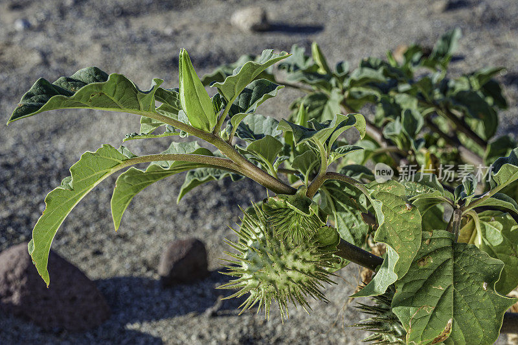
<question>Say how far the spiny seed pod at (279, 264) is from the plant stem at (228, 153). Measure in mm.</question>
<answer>55 mm</answer>
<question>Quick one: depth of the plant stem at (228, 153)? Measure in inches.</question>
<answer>12.9 in</answer>
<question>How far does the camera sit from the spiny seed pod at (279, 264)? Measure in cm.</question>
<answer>33.7 cm</answer>
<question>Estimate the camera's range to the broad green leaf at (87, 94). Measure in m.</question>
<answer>0.294 m</answer>
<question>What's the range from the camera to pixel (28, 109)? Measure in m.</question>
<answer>0.286 m</answer>
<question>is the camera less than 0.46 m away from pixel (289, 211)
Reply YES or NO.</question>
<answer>YES</answer>
